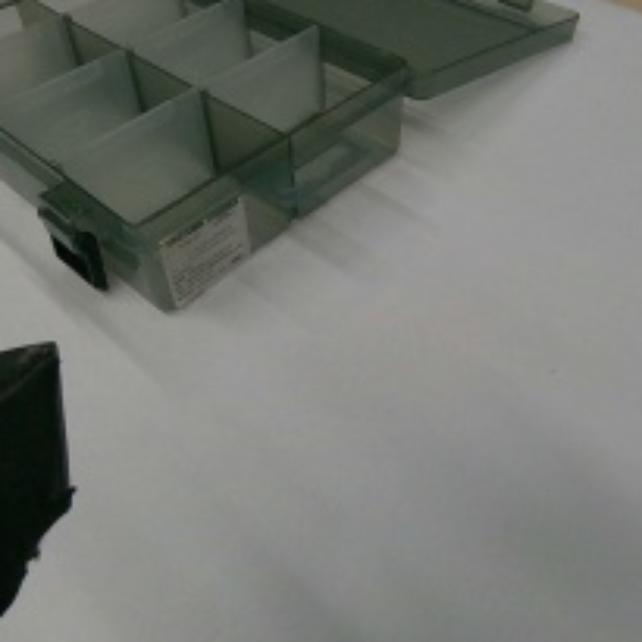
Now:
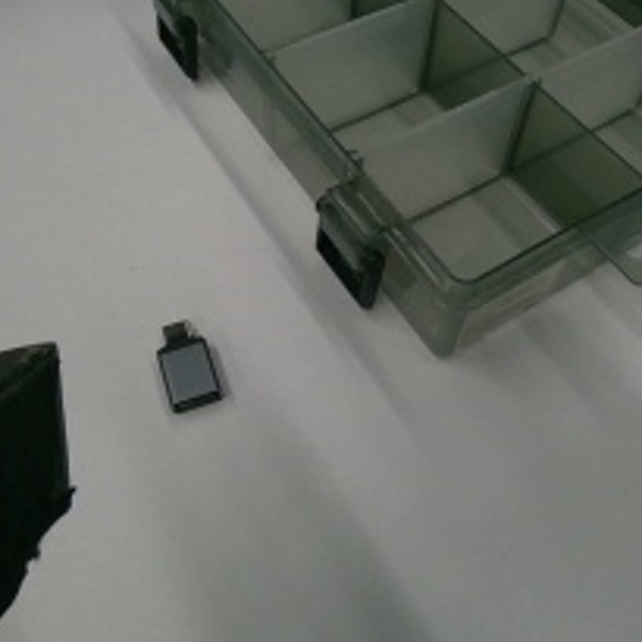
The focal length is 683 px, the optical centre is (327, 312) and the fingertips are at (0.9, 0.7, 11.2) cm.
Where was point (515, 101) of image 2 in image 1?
[194, 109]
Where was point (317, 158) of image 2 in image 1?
[32, 177]
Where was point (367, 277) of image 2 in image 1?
[86, 256]
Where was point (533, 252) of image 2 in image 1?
[196, 195]
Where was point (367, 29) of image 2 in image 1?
[74, 83]
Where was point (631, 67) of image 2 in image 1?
[297, 75]
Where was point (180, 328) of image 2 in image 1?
out of view
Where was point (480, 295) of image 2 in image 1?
[162, 238]
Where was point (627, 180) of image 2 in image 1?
[271, 137]
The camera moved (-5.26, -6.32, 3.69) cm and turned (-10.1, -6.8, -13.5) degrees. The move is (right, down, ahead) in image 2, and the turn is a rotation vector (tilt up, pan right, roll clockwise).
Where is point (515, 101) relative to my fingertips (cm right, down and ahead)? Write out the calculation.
Match in image 1: (194, 109)
Lens distortion: small
Corrected for the turn = (194, 109) rotated by (10.1, 6.8, 13.5) degrees = (338, -45)
Shift in x = 338 - 515 = -177 px
Pixels from centre = 338 - 327 = 11 px
Depth = (focal length * move right - pixels from centre * move ahead) / shift = (683 * (-5.26) - 11 * 3.69) / (-177) = (-3592.58 - 40.59) / (-177) = -3633.17 / (-177) = 20.5 cm
Right of the camera = (x - centre x) * depth / focal length = (515 - 327) * 20.5 / 683 = 5.6 cm
Down from the camera = (y - centre y) * depth / focal length = (101 - 312) * 20.5 / 683 = -6.3 cm
From the fingertips = (right, down, depth) - fingertips = (5.6, -6.3, 20.5) - (0.9, 0.7, 11.2) = (4.7, -7.0, 9.3) cm
Would closing now pinch that exact spot? no
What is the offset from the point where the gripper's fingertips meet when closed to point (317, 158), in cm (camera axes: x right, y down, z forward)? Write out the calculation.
Match in image 1: (32, 177)
Lens distortion: small
Corrected for the turn = (32, 177) rotated by (10.1, 6.8, 13.5) degrees = (163, -3)
Shift in y = -3 - 158 = -161 px
Pixels from centre = -3 - 312 = -315 px
Depth = (focal length * move down - pixels from centre * move ahead) / shift = (683 * (-6.32) - (-315) * 3.69) / (-161) = (-4316.56 - (-1162.35)) / (-161) = -3154.21 / (-161) = 19.6 cm
Right of the camera = (x - centre x) * depth / focal length = (317 - 327) * 19.6 / 683 = -0.3 cm
Down from the camera = (y - centre y) * depth / focal length = (158 - 312) * 19.6 / 683 = -4.4 cm
From the fingertips = (right, down, depth) - fingertips = (-0.3, -4.4, 19.6) - (0.9, 0.7, 11.2) = (-1.2, -5.1, 8.4) cm
Would closing now pinch that exact spot? no
